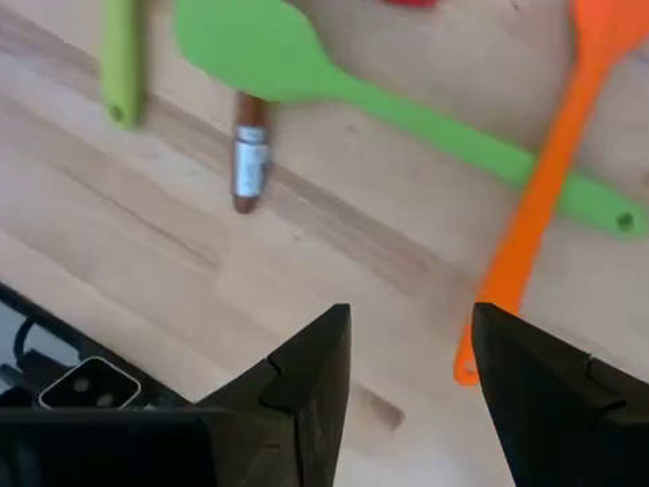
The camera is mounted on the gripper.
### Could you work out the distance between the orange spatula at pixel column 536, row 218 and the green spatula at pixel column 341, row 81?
Roughly 9.1cm.

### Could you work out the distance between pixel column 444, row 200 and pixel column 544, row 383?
Roughly 13.0cm.

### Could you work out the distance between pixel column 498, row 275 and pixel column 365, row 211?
Roughly 6.8cm.

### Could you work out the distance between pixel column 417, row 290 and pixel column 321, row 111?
Roughly 9.5cm.

